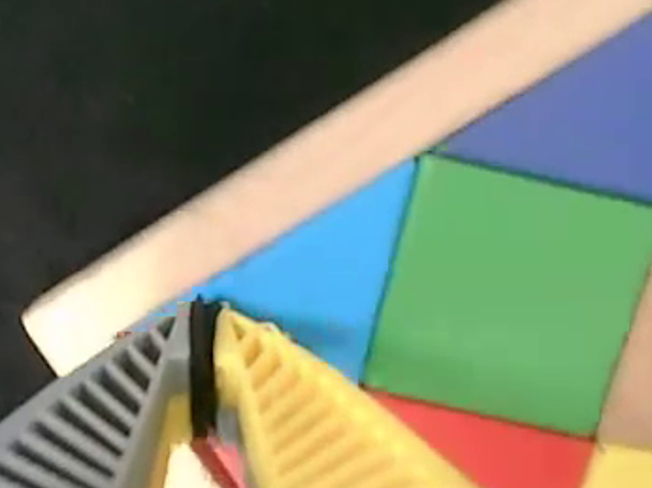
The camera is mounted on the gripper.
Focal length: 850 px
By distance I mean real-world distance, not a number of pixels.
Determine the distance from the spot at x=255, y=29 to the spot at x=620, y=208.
Just about 5.9 centimetres.

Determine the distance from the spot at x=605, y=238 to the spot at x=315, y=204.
Just about 4.3 centimetres.

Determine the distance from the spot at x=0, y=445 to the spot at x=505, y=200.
Just about 7.6 centimetres.

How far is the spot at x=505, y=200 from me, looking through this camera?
12.8 centimetres or so.

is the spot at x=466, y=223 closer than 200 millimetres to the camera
Yes.

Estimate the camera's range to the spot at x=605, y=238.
Around 13.1 centimetres.

